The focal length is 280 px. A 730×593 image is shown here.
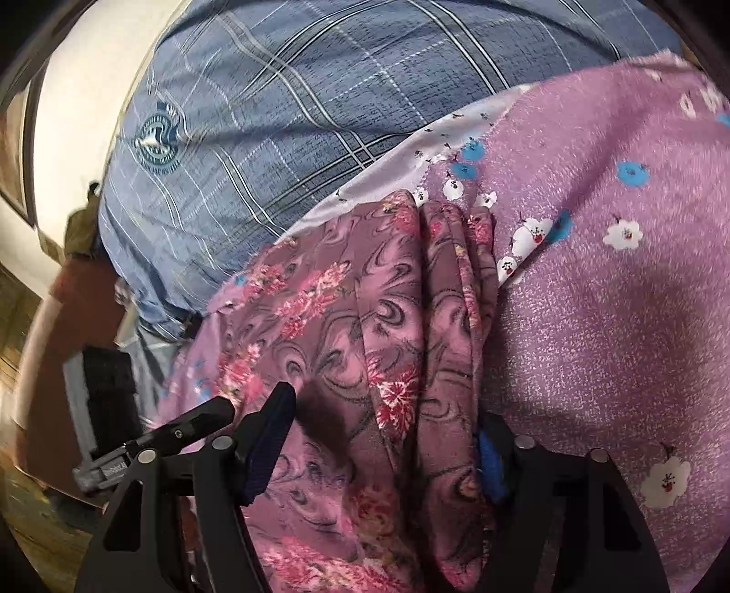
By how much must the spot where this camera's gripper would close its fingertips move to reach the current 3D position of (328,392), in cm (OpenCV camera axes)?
(-1.9, -0.3, -1.4)

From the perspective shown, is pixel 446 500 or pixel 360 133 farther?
pixel 360 133

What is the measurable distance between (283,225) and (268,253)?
87mm

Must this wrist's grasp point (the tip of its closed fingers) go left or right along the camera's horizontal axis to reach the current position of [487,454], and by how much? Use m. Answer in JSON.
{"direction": "right", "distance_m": 0.037}

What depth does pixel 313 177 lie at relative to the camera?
27.5cm

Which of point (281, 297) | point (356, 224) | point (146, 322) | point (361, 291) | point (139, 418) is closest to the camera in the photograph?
point (361, 291)

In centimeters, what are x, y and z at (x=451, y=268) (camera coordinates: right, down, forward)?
(3.8, -2.0, 12.6)

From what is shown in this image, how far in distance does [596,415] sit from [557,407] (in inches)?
0.70

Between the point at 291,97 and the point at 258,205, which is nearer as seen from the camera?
the point at 291,97

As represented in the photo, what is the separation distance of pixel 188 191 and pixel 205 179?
0.153 feet

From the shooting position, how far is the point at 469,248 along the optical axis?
136 mm

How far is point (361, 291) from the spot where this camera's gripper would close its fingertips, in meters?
0.05

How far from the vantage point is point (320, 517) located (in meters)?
0.09

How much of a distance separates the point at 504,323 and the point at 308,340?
10.0cm

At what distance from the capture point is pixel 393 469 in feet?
0.27

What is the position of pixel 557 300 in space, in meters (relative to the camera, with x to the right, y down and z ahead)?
(0.087, -0.005, 0.110)

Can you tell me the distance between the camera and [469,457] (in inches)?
3.21

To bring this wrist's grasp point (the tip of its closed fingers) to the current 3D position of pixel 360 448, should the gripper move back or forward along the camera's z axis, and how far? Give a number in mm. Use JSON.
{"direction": "back", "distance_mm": 38}

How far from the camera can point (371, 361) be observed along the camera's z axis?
112mm

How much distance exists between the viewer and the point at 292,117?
0.23m

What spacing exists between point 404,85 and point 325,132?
92 mm

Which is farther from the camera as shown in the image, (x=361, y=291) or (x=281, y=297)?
(x=281, y=297)

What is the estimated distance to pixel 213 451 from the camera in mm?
67

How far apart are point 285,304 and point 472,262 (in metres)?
0.13

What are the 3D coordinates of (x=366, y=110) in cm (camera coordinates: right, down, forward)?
(-0.4, -18.3, 20.7)

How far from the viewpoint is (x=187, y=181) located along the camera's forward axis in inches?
12.50

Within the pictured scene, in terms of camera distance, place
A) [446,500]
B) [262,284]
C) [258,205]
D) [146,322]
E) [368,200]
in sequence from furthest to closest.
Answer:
[146,322] > [258,205] > [368,200] > [262,284] > [446,500]
